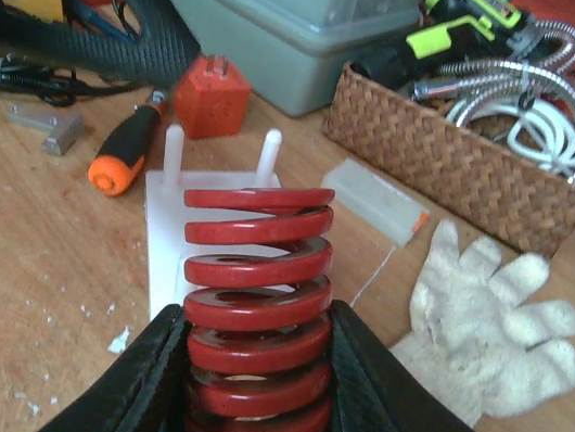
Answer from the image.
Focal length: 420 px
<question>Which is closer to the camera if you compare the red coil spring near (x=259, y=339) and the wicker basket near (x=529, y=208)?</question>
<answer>red coil spring</answer>
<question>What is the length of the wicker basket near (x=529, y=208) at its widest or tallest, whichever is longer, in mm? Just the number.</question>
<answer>247</answer>
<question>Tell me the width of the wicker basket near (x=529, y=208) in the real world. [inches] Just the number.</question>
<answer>3.1</answer>
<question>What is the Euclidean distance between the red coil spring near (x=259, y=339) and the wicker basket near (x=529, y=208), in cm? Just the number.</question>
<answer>38.3</answer>
